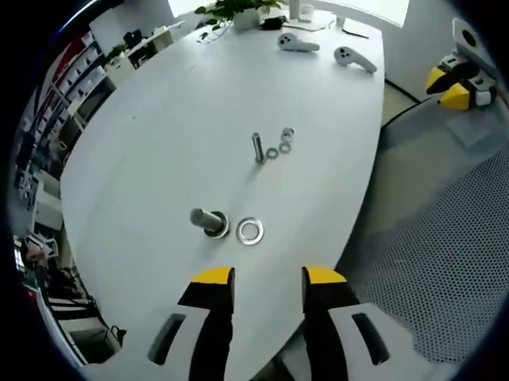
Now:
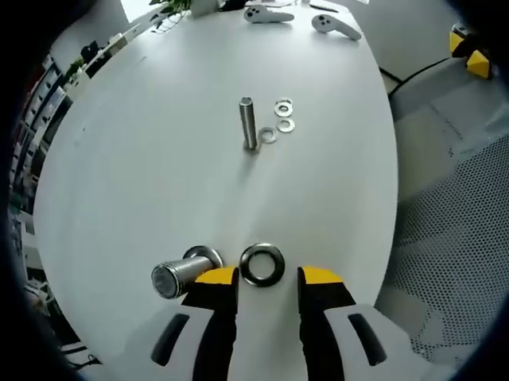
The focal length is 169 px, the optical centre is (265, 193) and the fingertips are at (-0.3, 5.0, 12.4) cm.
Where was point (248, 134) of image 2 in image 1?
[257, 152]
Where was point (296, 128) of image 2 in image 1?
[294, 150]
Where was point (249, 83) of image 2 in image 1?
[268, 111]
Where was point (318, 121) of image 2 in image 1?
[311, 147]
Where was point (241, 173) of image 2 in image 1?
[248, 178]
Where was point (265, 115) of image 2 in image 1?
[272, 140]
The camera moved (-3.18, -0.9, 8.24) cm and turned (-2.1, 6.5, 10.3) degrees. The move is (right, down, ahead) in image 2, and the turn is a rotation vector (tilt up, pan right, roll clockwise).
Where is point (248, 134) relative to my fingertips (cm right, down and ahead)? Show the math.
Match in image 1: (257, 152)
Lens distortion: small
With the camera's turn undone = (257, 152) rotated by (2.1, -6.5, -10.3) degrees = (230, 149)
Parallax in x = 230 - 248 = -18 px
Pixels from centre = 230 - 265 = -35 px
Depth = (focal length * move right - pixels from centre * move ahead) / parallax = (169 * (-3.18) - (-35) * 8.24) / (-18) = (-537.42 - (-288.4)) / (-18) = -249.02 / (-18) = 13.8 cm
Right of the camera ≈ -1.4 cm
Down from the camera ≈ -5.1 cm
From the fingertips = (right, down, depth) - fingertips = (-1.4, -5.1, 13.8) - (-0.3, 5.0, 12.4) = (-1.1, -10.1, 1.4) cm
Between the fingers? no
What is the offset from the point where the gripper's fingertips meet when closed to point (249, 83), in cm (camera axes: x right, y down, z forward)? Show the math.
Match in image 1: (268, 111)
Lens distortion: too large to triangulate
Depth ≈ 19.0 cm
Right of the camera ≈ -2.1 cm
Down from the camera ≈ -14.7 cm
From the fingertips = (right, down, depth) - fingertips = (-2.1, -14.7, 19.0) - (-0.3, 5.0, 12.4) = (-1.8, -19.7, 6.6) cm
Between the fingers? no
